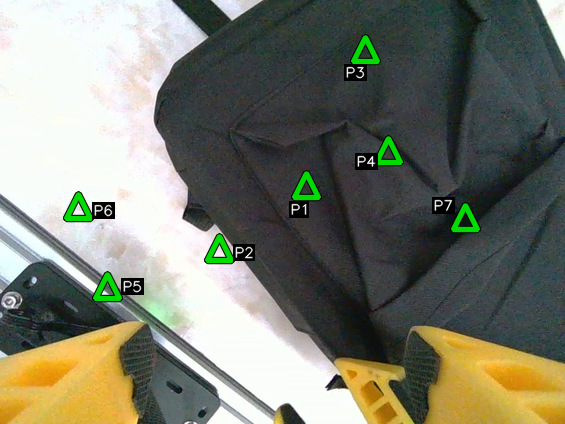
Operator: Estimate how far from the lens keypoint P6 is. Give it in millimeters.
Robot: 286 mm or so.
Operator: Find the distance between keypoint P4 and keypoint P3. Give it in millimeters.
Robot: roughly 67 mm
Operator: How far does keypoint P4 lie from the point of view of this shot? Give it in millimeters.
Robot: Looks like 209 mm.
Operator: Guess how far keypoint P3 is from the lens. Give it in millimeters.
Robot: Estimated at 217 mm.
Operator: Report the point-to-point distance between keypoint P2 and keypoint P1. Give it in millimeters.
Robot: Looks like 136 mm.
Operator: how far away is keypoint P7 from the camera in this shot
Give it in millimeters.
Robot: Its depth is about 228 mm.
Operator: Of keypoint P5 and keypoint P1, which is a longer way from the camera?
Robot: It would be keypoint P5.
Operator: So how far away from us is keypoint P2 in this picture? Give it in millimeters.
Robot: I'd estimate 315 mm.
